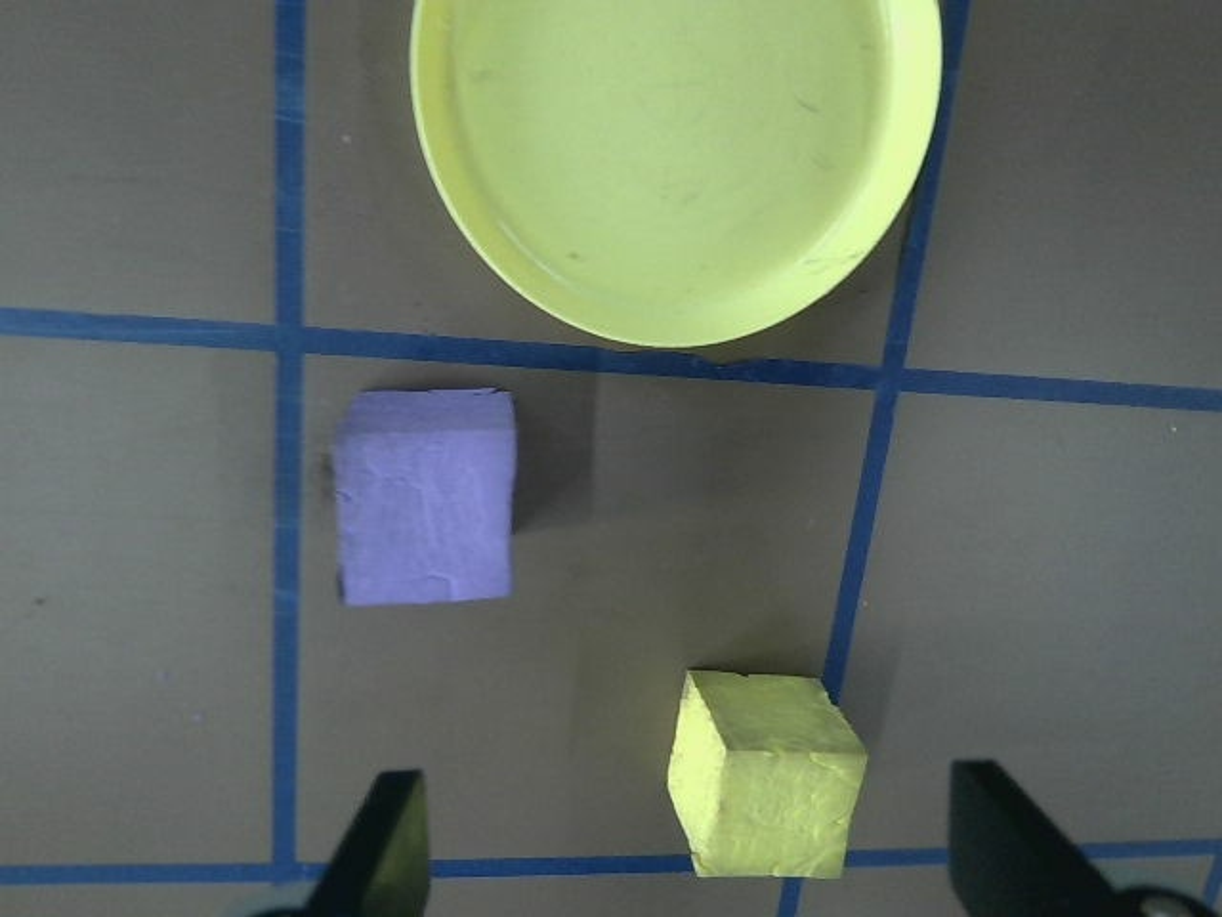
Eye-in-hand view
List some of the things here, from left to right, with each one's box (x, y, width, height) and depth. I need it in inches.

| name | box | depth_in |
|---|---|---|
| purple cube | [334, 390, 182, 216] | 11.4 |
| yellow plate | [411, 0, 530, 346] | 12.8 |
| yellow cube | [668, 671, 199, 208] | 13.4 |

